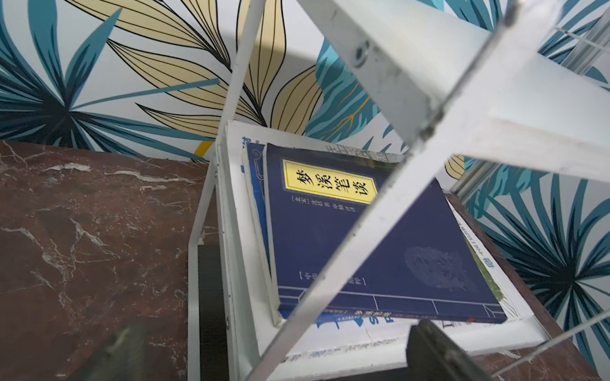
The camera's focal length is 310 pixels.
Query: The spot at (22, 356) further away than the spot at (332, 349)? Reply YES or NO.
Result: YES
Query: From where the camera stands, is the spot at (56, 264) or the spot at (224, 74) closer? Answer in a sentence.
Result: That would be the spot at (56, 264).
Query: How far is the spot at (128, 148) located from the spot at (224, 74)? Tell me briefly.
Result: Best guess: 20.1 centimetres.
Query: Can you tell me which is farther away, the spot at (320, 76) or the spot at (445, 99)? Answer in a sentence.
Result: The spot at (320, 76) is further.
